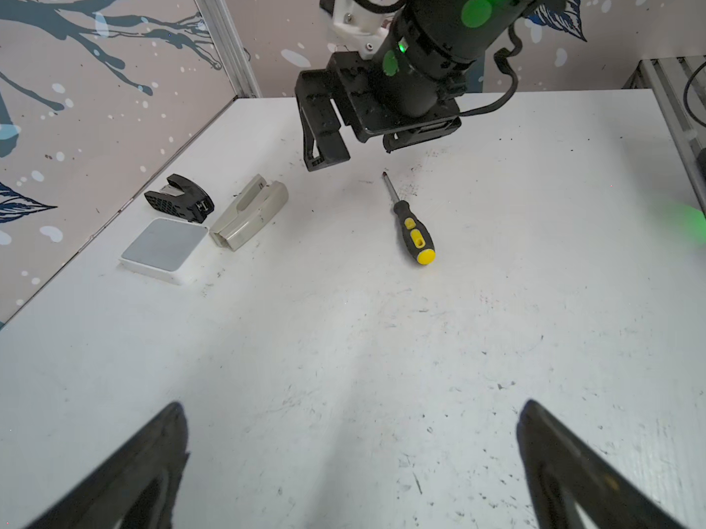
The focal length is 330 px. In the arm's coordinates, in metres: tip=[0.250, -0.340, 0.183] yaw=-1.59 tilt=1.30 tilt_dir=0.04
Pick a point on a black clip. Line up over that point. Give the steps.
Black clip: pixel (181, 200)
Going straight down, the gripper lands at: (407, 519)
Offset right in the picture ≈ -0.259 m
Offset up in the picture ≈ 0.316 m
Picture right, in the arm's axes = (cos(yaw), sin(yaw)) = (cos(-1.59), sin(-1.59)) = (-0.019, -1.000)
Picture up, in the arm's axes = (-sin(yaw), cos(yaw)) = (1.000, -0.019)
Move = offset right × picture right + offset up × picture up = -0.259 × (-0.019, -1.000) + 0.316 × (1.000, -0.019) = (0.321, 0.253) m
Target = tip + move = (0.250, -0.340) + (0.321, 0.253) = (0.571, -0.087) m
Length of the move = √(0.321² + 0.253²) = 0.409 m
Lined up before moving (within 0.02 m)? 0.409 ≥ 0.02, so no
